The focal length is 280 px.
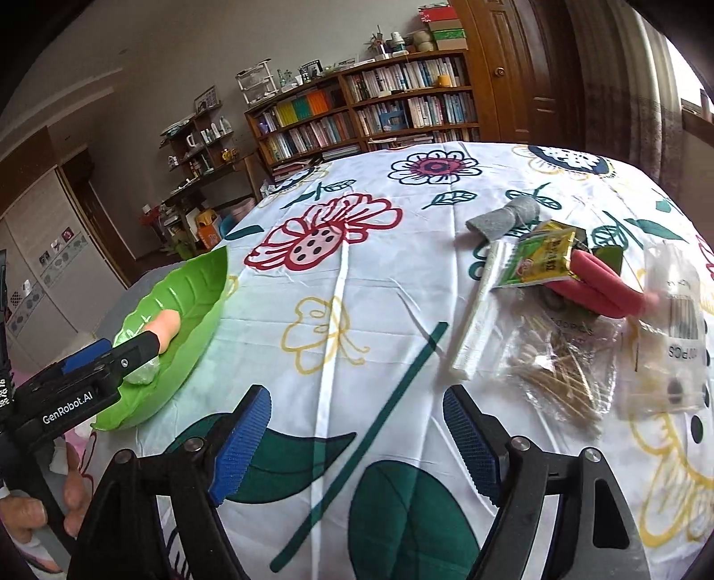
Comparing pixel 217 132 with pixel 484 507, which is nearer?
pixel 484 507

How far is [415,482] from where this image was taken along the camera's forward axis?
0.403 feet

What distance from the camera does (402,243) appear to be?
26.0 centimetres

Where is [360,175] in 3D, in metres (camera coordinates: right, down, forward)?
(0.002, -0.239, 0.430)

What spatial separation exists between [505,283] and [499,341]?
0.043 metres

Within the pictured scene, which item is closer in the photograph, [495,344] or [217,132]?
[495,344]

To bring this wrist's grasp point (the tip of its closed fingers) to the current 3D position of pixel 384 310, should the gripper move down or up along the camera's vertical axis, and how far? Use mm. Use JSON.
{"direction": "up", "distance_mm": 40}

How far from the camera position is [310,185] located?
1.515 ft

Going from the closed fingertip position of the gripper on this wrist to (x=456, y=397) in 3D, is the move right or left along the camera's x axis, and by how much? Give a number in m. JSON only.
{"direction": "right", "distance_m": 0.037}

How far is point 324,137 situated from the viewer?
5.492 feet

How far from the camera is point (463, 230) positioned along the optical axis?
0.248 meters

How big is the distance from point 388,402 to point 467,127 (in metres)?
1.820

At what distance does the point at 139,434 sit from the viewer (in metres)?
0.187

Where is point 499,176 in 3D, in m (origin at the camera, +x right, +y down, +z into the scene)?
(0.193, -0.190, 0.309)

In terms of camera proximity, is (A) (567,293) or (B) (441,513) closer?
(B) (441,513)

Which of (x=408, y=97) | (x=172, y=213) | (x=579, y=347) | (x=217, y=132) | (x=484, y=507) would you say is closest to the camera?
(x=484, y=507)

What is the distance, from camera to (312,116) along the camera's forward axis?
1.556 m

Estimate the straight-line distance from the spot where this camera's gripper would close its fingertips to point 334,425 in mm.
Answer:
46

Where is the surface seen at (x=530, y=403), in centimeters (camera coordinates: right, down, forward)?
(9.7, 5.1, 12.9)

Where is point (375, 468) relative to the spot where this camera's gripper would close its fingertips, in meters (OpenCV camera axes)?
(0.008, 0.048, 0.005)

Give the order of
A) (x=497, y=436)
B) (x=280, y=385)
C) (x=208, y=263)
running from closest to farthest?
(x=497, y=436) → (x=280, y=385) → (x=208, y=263)

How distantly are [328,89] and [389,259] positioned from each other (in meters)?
1.875

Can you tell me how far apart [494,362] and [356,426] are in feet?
0.303

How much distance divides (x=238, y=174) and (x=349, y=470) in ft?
8.947

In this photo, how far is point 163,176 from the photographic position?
2279 mm

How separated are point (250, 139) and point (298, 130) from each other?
553mm

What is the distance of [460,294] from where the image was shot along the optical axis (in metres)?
0.198
